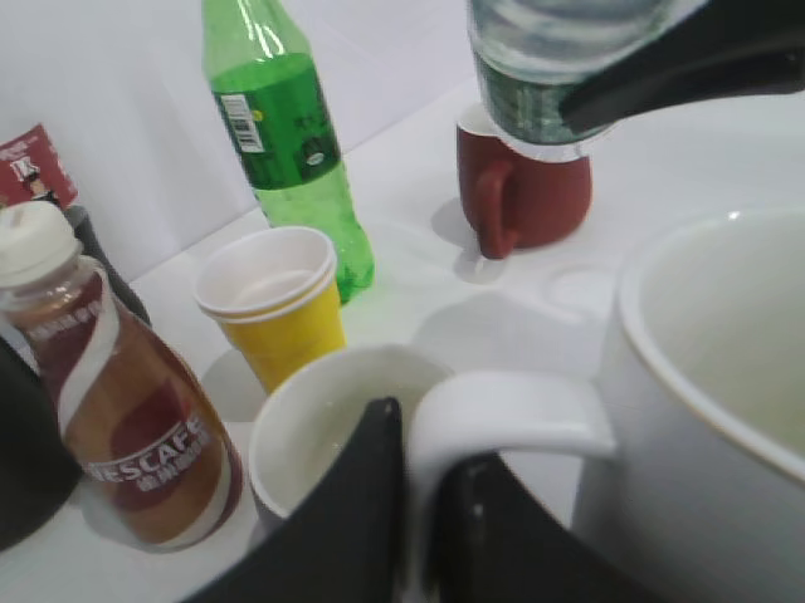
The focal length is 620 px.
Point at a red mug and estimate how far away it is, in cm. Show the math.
Pixel: (521, 201)
Opposite edges: (460, 182), (590, 176)
Size in the image = √((590 - 460)² + (182 - 176)²) = 130 px
True size ≈ 8.5 cm
Depth = focal length × true size / size in the image = 620 × 8.5 / 130 = 40.5 cm
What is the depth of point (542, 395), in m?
0.090
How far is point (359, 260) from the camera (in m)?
0.414
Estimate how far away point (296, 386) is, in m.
0.235
